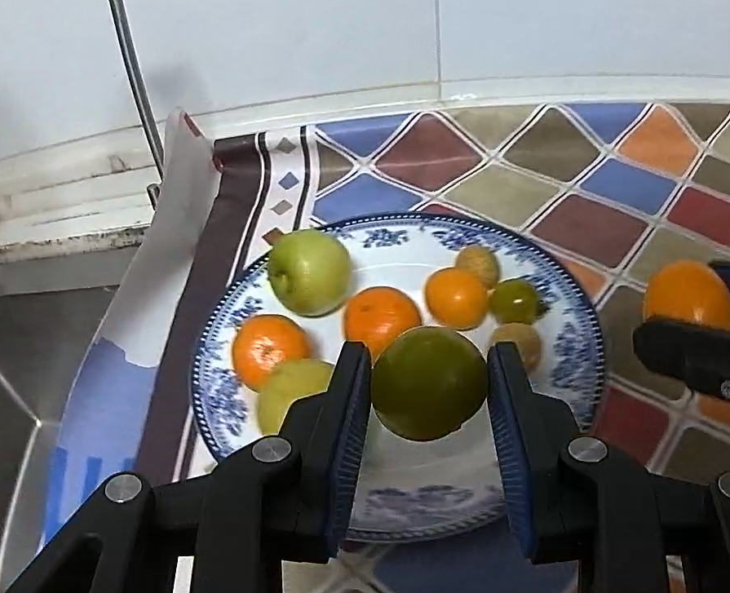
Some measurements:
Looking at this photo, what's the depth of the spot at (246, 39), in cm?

Approx. 36.6 centimetres.

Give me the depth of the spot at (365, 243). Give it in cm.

Approx. 33.1 centimetres.

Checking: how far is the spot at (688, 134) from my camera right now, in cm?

Approx. 38.5 centimetres.

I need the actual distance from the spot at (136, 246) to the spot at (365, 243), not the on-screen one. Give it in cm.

Approx. 21.3 centimetres.

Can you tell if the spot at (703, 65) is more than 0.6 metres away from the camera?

Nope.

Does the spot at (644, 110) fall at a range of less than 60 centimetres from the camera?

Yep.

